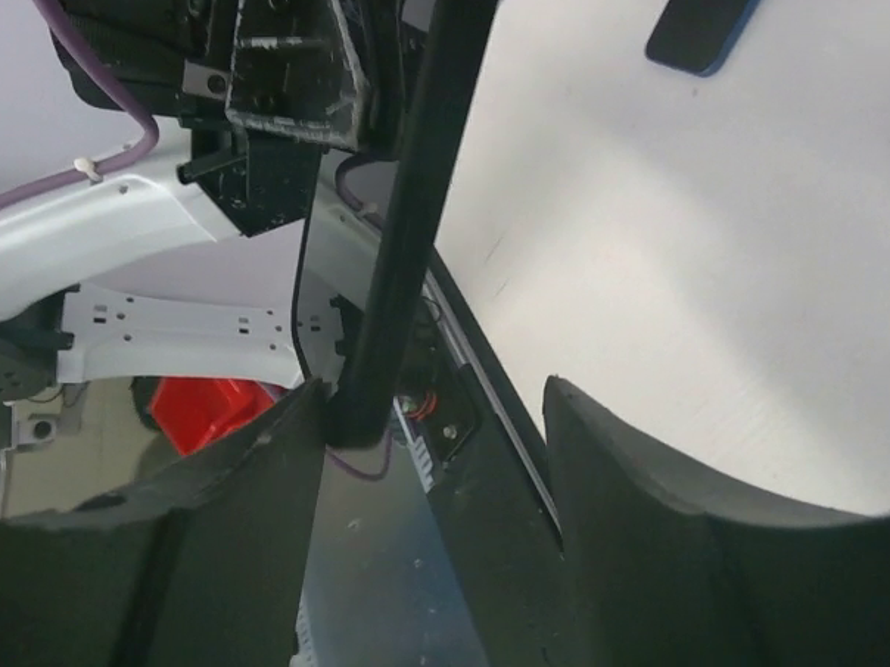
[request] how far do the fingers have to go forward to get to the phone
[A] 52.2 cm [B] 80.1 cm [C] 34.0 cm [D] 122.8 cm
[reply] [C] 34.0 cm
[request] What lateral offset separates the phone from the gripper's fingertips?
[A] 18.9 cm left [B] 18.9 cm right
[reply] [B] 18.9 cm right
